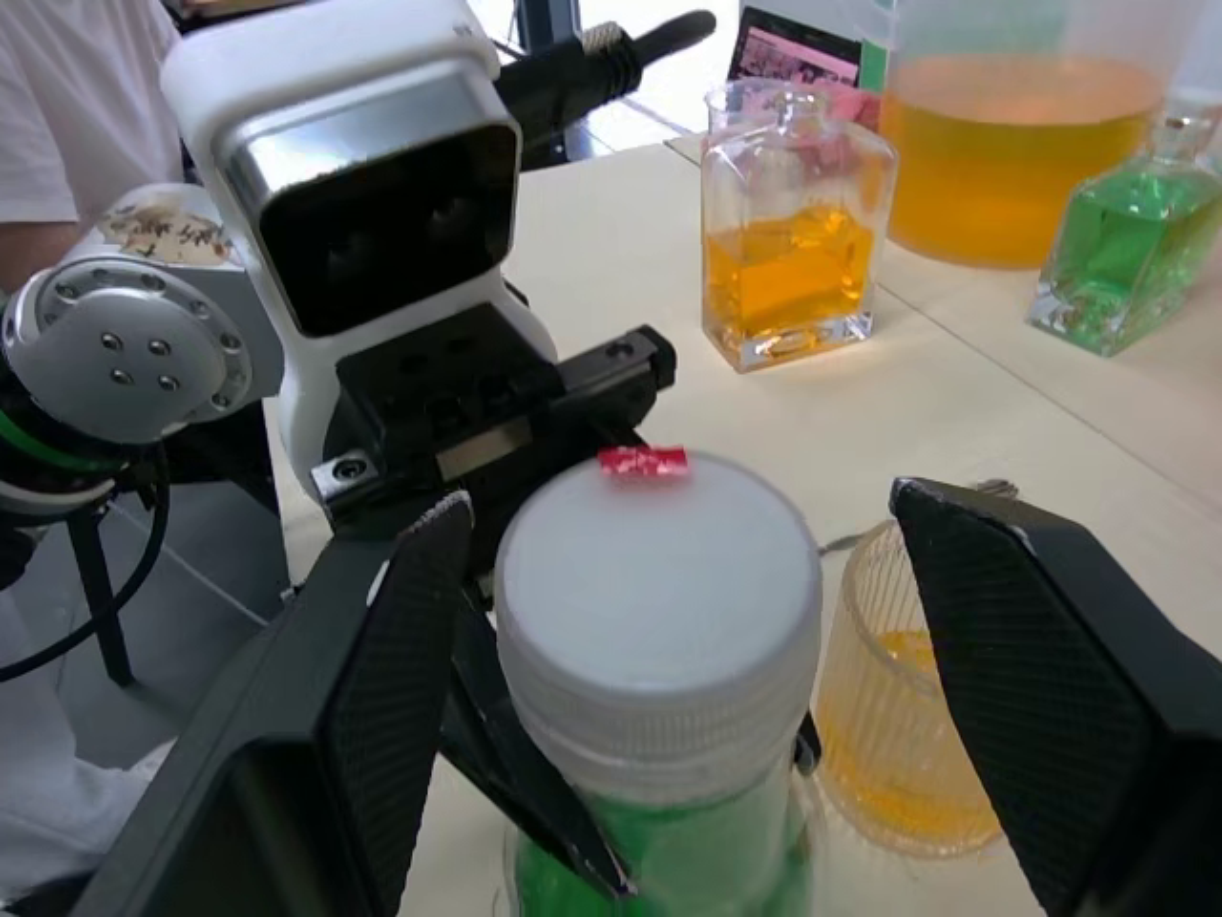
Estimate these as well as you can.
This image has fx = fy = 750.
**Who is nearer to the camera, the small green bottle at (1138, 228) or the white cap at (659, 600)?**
the white cap

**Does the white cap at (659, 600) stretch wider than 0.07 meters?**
No

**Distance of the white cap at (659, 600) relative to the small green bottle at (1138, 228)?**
~43.3 centimeters

